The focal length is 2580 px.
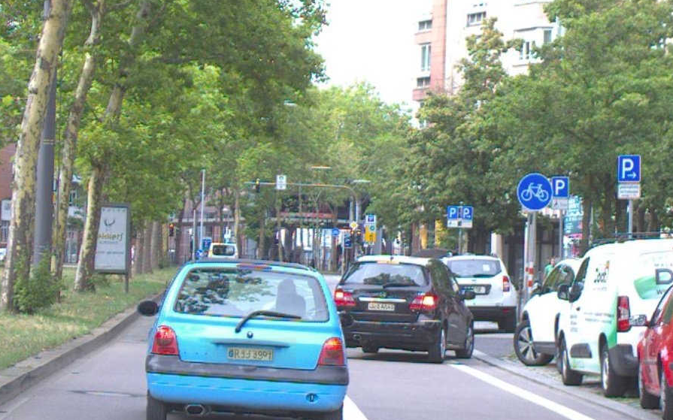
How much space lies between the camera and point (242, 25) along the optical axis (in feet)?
243

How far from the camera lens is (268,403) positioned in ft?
63.2

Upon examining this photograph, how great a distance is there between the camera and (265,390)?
19.3 metres

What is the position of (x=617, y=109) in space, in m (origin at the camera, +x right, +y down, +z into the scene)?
(6.01, -2.14, 55.27)

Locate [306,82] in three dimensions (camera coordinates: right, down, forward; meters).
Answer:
(-0.88, -3.77, 76.39)

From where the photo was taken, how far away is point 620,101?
56849 millimetres

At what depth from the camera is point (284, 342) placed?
19348 millimetres

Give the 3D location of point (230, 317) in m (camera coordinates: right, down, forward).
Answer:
(-0.84, 0.85, 20.48)

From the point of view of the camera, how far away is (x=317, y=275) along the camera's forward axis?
64.5 feet

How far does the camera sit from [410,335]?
38.5 metres

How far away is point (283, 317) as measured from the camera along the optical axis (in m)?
19.5

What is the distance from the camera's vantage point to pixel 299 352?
19.3m
